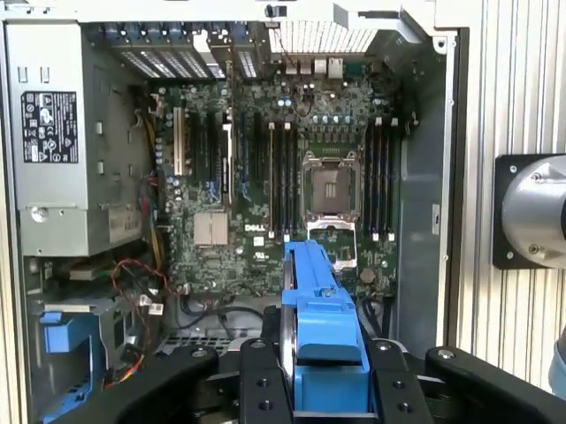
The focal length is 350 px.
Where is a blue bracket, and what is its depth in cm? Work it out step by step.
Location: (329, 331)
Edges: (296, 331), (358, 323)
Span in the image = √((358 - 296)² + (331 - 323)²) = 63 px
Real span ≈ 1.8 cm
Distance from the camera = focal length · real span / span in the image = 350 · 1.8 / 63 = 10.0 cm
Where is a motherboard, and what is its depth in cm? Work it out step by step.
Location: (274, 161)
Edges: (163, 179), (397, 179)
Span in the image = 397 - 163 = 234 px
Real span ≈ 30.9 cm
Distance from the camera = focal length · real span / span in the image = 350 · 30.9 / 234 = 46.2 cm
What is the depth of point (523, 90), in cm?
47.1
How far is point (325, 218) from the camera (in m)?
0.465
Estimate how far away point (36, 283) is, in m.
0.348
